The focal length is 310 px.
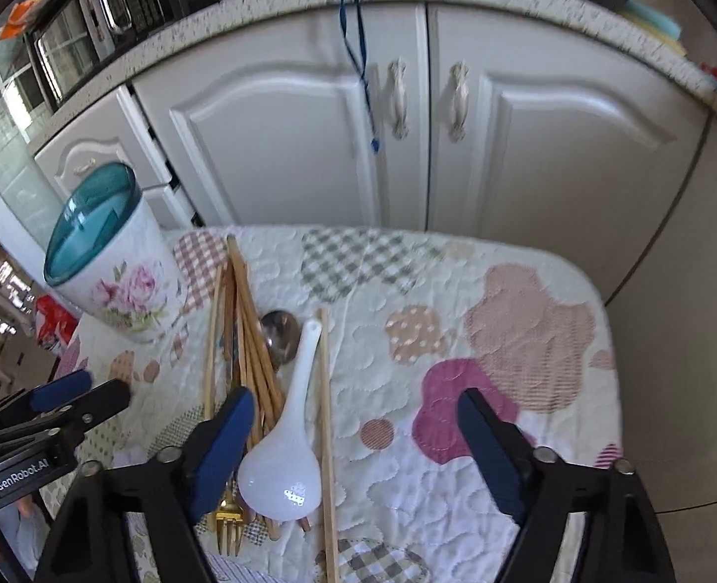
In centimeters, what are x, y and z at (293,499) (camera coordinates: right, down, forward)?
(-3.8, 12.2, 14.8)

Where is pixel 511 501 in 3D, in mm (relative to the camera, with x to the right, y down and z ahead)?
(42, 55, 60)

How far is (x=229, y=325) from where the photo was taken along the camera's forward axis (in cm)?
24.4

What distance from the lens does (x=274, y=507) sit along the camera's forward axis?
0.469 ft

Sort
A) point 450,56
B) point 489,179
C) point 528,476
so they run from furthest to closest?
point 489,179 → point 450,56 → point 528,476

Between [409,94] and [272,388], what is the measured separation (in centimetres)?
35.3

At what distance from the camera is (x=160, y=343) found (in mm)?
245

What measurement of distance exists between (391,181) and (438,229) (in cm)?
12.1

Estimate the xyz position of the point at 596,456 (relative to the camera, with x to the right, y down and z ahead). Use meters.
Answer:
(0.172, 0.113, 0.145)

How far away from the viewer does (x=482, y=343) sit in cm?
21.4

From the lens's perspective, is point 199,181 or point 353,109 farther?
point 199,181

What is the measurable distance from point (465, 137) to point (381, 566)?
0.449 metres

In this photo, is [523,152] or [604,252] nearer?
[523,152]

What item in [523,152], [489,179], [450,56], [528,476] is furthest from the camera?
[489,179]

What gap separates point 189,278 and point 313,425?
8.19 inches

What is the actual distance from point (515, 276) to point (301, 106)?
1.093ft

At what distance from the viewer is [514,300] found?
23.2 centimetres

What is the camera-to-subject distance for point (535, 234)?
452 millimetres

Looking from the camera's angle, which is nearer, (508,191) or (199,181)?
(508,191)

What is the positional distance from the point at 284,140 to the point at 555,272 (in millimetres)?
386

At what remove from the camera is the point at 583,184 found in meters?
0.348

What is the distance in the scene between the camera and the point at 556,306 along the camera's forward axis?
0.732 feet

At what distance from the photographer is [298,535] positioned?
14.5 cm
